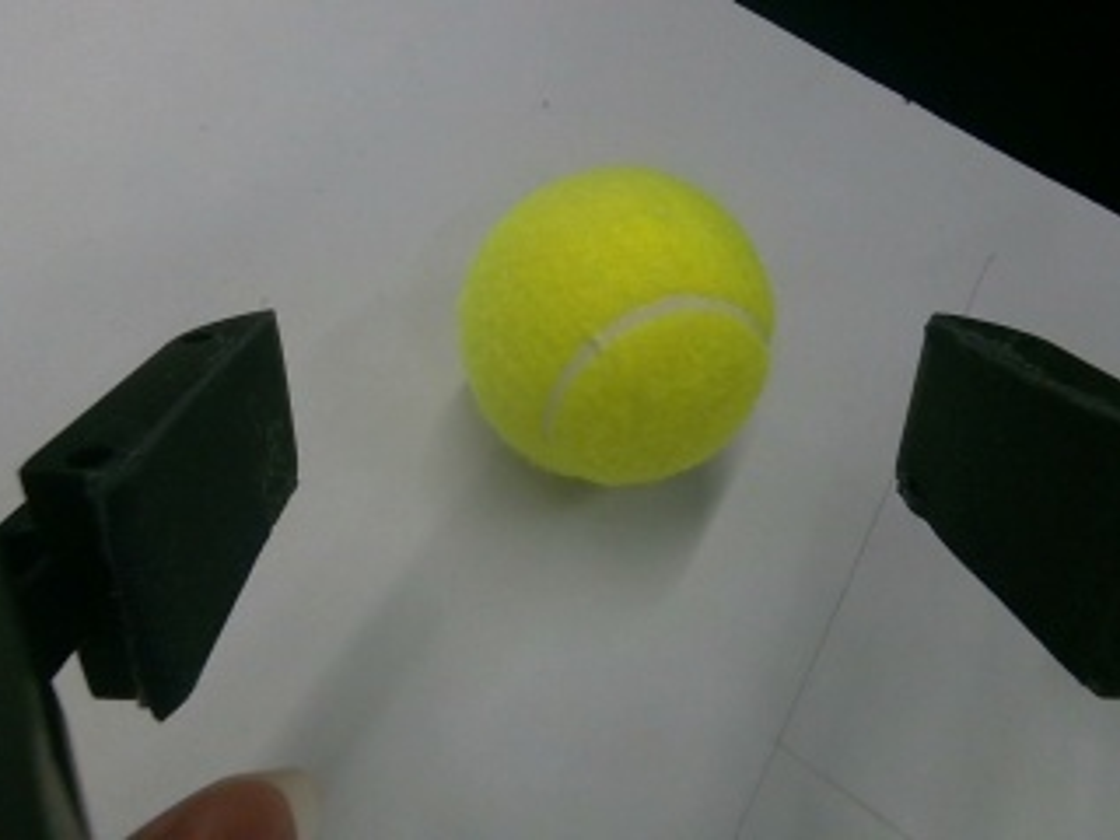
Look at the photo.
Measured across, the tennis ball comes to 61 mm.
